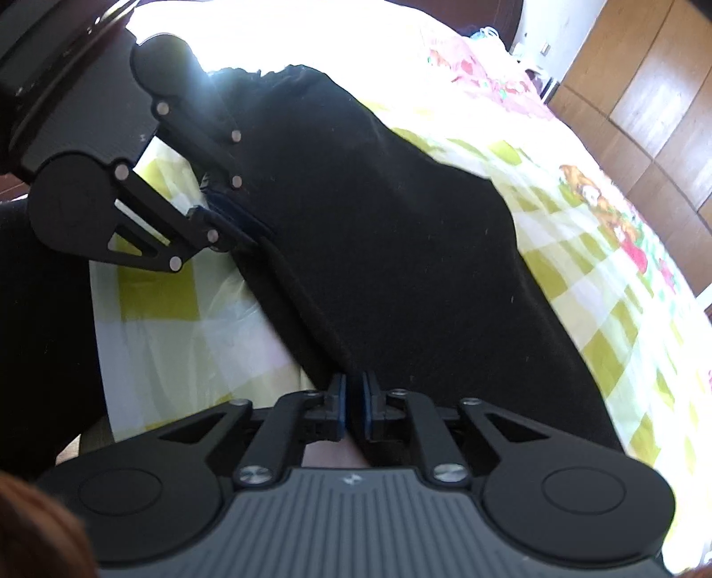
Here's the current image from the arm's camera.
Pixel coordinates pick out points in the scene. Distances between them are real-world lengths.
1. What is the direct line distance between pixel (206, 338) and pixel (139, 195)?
about 7.8 cm
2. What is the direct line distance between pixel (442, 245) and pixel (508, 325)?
about 6.6 cm
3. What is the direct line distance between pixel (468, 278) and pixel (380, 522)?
about 17.5 cm
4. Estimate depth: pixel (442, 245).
about 20.8 cm
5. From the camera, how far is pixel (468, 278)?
about 19.7 cm
